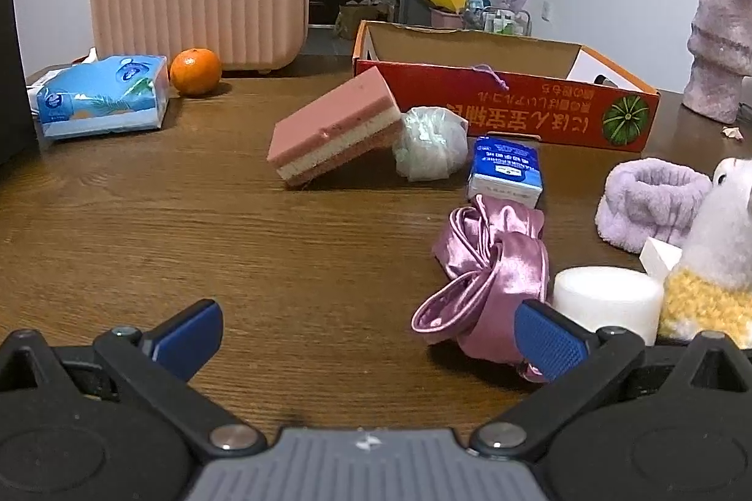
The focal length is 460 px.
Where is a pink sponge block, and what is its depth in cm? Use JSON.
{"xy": [357, 116], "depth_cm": 31.8}
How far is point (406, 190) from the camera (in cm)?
35.3
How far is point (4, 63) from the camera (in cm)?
33.9
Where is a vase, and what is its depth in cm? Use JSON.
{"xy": [728, 25], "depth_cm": 52.5}
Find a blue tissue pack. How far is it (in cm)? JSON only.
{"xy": [115, 94], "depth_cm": 39.9}
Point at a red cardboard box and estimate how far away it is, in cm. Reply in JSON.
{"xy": [568, 94], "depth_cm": 41.8}
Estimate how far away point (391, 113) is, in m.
0.32
